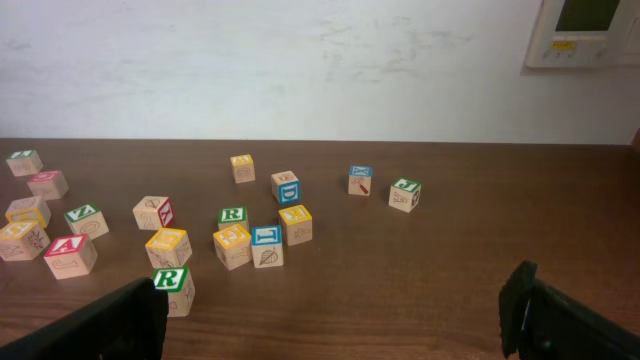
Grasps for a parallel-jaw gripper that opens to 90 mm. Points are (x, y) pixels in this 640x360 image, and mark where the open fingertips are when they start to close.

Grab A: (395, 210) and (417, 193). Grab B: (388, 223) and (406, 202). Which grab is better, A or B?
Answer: A

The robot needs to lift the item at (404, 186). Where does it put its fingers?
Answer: [[382, 190], [430, 210]]

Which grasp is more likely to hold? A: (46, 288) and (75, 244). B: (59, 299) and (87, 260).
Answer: A

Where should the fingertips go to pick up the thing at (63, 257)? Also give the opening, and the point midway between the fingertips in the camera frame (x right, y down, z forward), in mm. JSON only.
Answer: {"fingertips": [[46, 266], [103, 258]], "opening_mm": 53, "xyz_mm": [-250, 87, 333]}

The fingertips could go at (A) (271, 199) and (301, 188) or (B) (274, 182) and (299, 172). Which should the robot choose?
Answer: A

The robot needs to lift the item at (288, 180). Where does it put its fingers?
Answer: [[268, 197], [303, 188]]

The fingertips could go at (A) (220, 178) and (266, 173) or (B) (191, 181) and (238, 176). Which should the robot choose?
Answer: A

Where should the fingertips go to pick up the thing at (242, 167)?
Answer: [[224, 177], [261, 170]]

